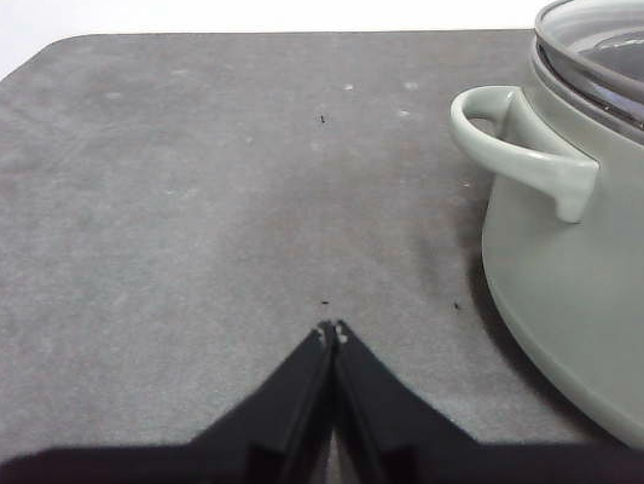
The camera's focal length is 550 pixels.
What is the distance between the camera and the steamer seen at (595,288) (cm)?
19.6cm.
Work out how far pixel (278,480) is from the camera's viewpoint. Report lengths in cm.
7.1cm.
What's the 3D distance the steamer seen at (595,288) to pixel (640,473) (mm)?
158mm.
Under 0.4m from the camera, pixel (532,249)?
Yes.
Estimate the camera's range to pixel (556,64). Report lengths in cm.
20.8cm.
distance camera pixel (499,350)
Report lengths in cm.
27.6cm.
